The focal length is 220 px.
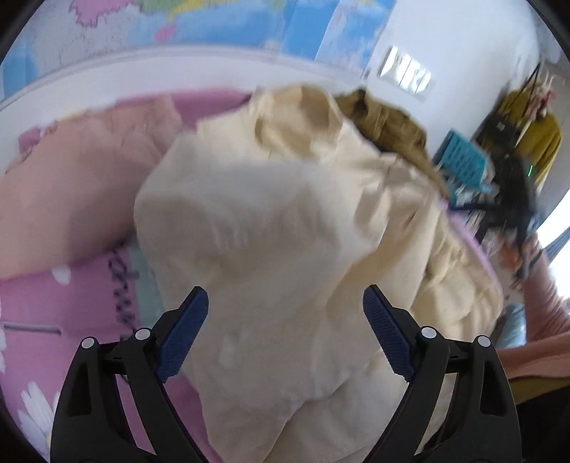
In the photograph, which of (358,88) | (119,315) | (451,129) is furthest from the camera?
(451,129)

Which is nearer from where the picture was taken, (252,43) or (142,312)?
(142,312)

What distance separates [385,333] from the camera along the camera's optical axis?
81mm

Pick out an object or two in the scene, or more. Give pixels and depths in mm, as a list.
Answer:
- pink sheet (121, 285): 160 mm

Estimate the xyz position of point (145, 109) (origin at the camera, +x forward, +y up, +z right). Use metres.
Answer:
(0.255, 0.189, -0.220)

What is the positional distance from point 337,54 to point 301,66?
0.080m

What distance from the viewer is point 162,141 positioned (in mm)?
221

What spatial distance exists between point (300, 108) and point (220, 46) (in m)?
0.173

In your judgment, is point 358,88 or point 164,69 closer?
point 164,69

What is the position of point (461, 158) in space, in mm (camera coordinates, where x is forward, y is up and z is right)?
(667, 299, 727)

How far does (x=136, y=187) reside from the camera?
0.178m

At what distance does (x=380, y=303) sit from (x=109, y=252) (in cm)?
23.7

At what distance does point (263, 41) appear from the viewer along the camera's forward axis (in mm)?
262

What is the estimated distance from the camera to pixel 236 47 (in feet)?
0.840

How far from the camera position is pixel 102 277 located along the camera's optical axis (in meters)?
0.155

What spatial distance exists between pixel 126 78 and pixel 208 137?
214mm

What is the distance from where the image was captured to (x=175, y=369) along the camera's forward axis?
2.60 inches

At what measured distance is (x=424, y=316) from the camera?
20.4 cm
